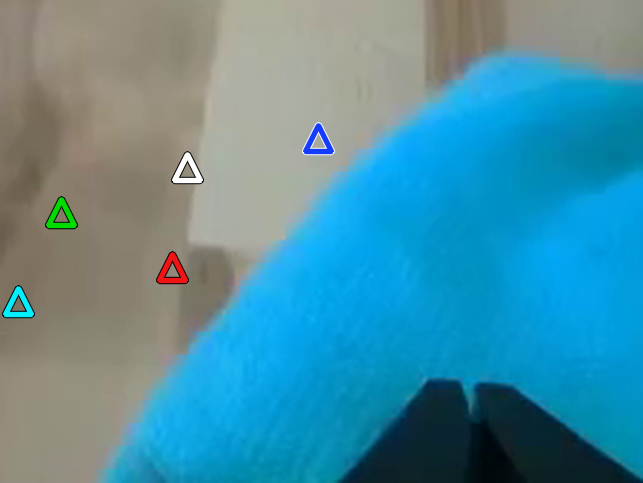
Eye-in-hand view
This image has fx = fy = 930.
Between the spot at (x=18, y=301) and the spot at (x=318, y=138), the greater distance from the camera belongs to the spot at (x=318, y=138).
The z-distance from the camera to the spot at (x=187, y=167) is 17.7 cm.
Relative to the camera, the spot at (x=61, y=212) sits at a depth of 16.8 cm.
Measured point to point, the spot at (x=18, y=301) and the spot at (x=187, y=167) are 3.9 cm apart.
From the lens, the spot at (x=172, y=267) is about 16.5 cm away.
